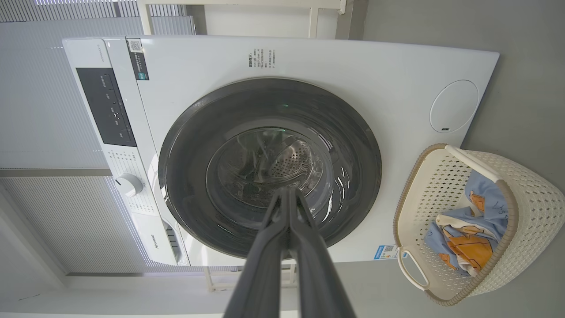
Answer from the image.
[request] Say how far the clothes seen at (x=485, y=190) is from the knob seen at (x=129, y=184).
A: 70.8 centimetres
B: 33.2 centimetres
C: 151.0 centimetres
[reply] A
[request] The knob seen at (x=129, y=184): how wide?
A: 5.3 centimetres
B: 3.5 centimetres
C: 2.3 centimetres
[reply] A
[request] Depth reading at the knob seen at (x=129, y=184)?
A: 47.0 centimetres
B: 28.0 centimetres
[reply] A
